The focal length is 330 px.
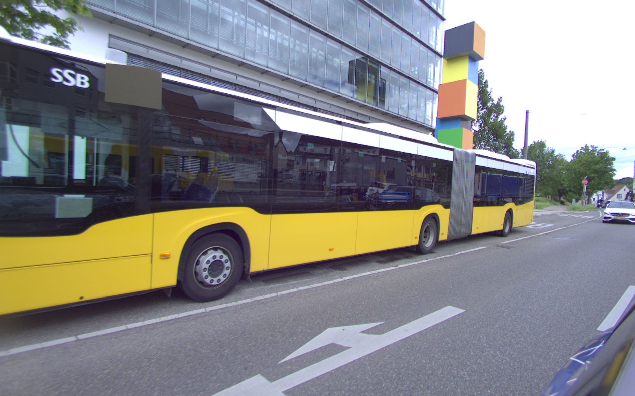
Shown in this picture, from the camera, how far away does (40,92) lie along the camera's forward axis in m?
3.25

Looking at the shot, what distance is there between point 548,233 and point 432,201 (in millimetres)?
8946

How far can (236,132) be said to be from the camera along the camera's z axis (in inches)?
180

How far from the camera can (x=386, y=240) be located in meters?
7.26

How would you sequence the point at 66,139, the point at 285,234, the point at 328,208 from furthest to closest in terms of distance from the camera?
the point at 328,208 → the point at 285,234 → the point at 66,139

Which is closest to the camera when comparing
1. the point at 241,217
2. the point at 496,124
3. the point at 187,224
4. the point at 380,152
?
the point at 187,224

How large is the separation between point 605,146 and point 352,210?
5952 centimetres

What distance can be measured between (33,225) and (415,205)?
7116 mm

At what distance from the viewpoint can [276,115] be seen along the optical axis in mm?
5092

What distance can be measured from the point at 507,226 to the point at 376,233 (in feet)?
27.9

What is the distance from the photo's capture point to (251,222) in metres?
4.88

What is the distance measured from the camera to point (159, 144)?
3914mm

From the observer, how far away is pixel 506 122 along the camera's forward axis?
124 ft

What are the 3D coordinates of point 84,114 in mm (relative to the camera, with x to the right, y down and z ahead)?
(-2448, -849, 3460)

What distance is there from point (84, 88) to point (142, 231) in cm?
157

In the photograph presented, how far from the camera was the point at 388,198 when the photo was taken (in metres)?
7.34

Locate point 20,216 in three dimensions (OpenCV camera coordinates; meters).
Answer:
(-2.87, 0.18, 3.18)

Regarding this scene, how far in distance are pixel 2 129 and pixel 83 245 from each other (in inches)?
49.9

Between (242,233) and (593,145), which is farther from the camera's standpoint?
(593,145)

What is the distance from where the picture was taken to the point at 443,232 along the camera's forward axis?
29.6 feet

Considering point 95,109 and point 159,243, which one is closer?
point 95,109

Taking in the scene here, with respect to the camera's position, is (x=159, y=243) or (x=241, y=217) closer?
(x=159, y=243)

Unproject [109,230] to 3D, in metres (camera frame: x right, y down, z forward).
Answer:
(-2.29, 0.35, 3.65)
